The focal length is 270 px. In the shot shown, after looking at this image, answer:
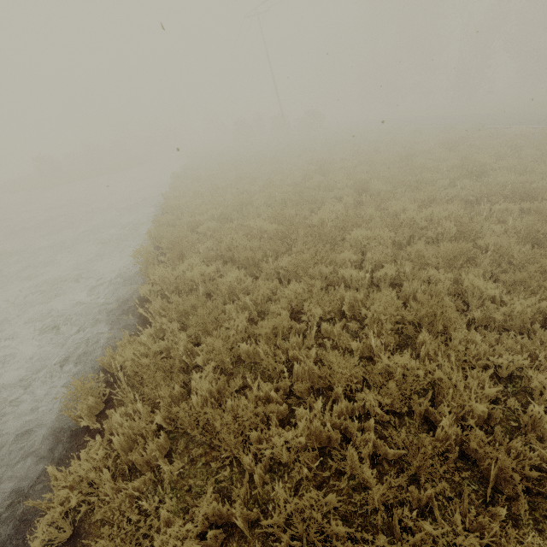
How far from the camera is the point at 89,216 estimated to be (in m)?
14.1

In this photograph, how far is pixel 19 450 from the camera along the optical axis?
3477 mm

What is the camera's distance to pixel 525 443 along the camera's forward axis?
8.41 feet

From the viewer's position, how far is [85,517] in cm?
266

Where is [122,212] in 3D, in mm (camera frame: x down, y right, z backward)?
(-3114, -7687, -13938)

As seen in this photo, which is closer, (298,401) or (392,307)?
(298,401)

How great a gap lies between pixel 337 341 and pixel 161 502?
2763mm

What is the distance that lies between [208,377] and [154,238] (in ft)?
21.4

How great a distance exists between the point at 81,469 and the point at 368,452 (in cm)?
278

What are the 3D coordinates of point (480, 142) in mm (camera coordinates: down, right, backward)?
(-6127, 9680, -12773)

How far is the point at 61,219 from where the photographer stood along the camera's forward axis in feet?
47.6

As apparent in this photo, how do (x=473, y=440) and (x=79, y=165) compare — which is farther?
(x=79, y=165)

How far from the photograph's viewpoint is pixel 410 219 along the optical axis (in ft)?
21.5

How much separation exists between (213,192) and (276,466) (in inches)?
461

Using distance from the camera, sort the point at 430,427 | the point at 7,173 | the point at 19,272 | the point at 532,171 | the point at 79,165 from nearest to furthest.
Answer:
1. the point at 430,427
2. the point at 532,171
3. the point at 19,272
4. the point at 79,165
5. the point at 7,173

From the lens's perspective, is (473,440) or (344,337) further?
(344,337)

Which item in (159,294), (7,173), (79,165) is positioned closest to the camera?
(159,294)

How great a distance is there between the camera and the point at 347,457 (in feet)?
8.25

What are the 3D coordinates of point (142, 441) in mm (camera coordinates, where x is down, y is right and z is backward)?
(1829, -1429, -2979)

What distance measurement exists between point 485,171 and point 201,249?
9.30 m
